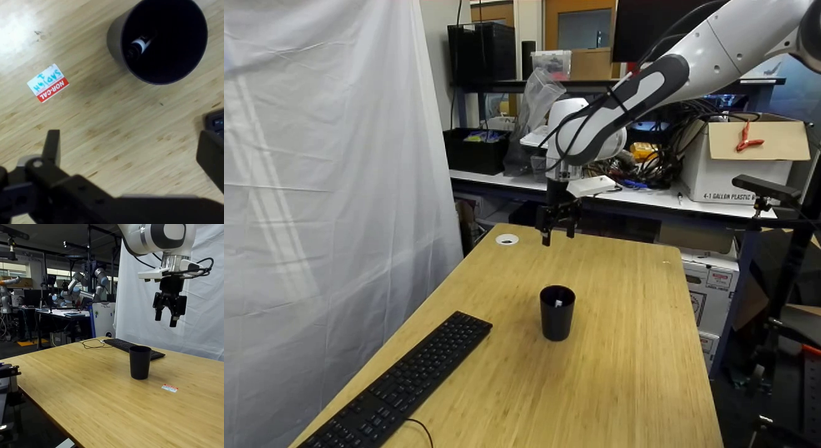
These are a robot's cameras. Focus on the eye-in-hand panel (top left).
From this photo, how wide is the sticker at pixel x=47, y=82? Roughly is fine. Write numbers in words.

Five centimetres

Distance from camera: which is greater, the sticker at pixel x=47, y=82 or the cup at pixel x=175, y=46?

The sticker

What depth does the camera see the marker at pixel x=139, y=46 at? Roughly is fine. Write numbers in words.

Twenty-eight centimetres

